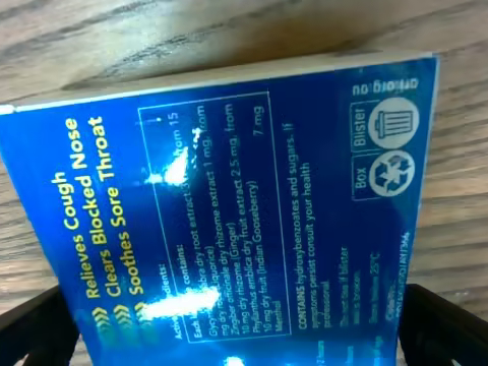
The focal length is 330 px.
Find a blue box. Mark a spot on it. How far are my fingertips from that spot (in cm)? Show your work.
Where the fingertips would meet: at (233, 302), depth: about 9.5 cm
Blue box: at (218, 184), depth: about 6.3 cm
Ahead = object depth - fingertip depth = 6.3 - 9.5 = -3.2 cm
Right of the fingertips: about -0.3 cm
Down from the fingertips: about -3.4 cm
Straight-line distance = sqrt(ahead^2 + right^2 + down^2) = sqrt((-3.2)^2 + (-0.3)^2 + (-3.4)^2) = 4.7 cm
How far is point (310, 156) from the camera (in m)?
0.06
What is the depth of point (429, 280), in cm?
10.6
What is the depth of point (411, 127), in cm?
5.8
